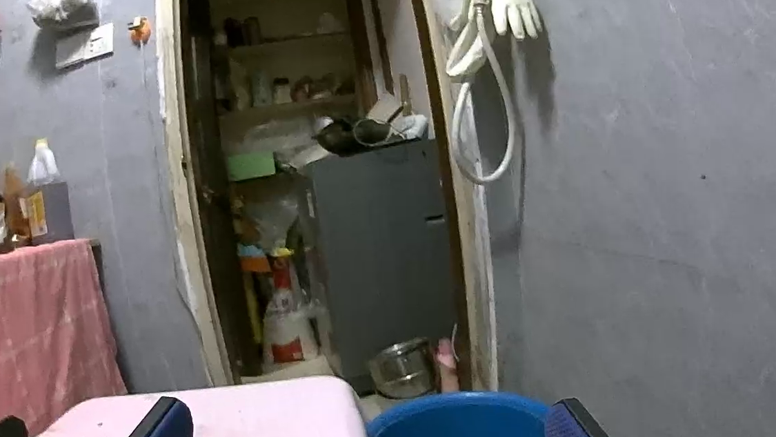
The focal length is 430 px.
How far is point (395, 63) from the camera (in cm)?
190.0
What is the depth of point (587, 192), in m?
0.777
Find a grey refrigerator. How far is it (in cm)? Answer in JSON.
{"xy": [388, 245], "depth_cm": 143.9}
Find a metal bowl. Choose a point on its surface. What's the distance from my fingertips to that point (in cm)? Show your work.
Where the fingertips would meet: pixel (366, 392), depth ≈ 12.9 cm
Metal bowl: pixel (403, 364), depth ≈ 127.7 cm
Ahead = object depth - fingertip depth = 127.7 - 12.9 = 114.8 cm
Right of the fingertips ≈ 12.1 cm
Down from the fingertips ≈ 23.6 cm
Straight-line distance = √(ahead² + right² + down²) = √(114.8² + 12.1² + 23.6²) = 117.8 cm
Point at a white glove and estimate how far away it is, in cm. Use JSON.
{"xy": [516, 0], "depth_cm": 71.9}
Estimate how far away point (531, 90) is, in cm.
88.1
